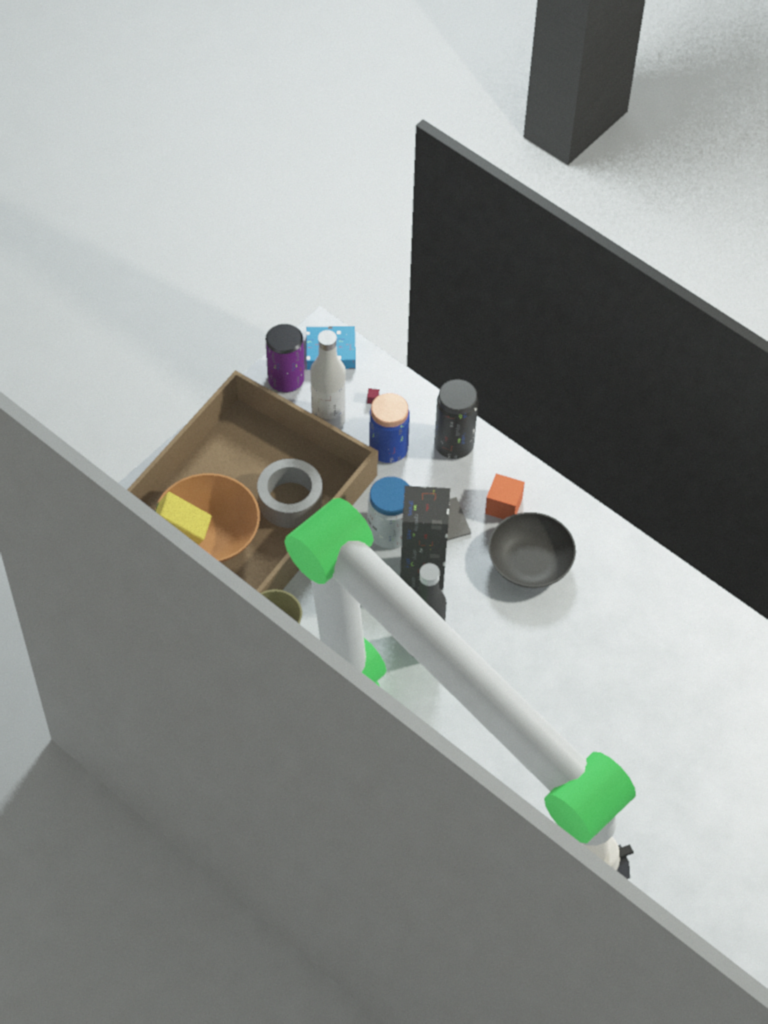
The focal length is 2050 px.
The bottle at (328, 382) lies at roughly 346 centimeters from the camera.
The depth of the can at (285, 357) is 353 centimeters.
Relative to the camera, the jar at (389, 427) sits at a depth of 346 centimeters.
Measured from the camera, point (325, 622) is 304 centimeters away.
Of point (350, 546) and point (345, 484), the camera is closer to point (350, 546).
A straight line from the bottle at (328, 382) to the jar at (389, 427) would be 13 centimeters long.
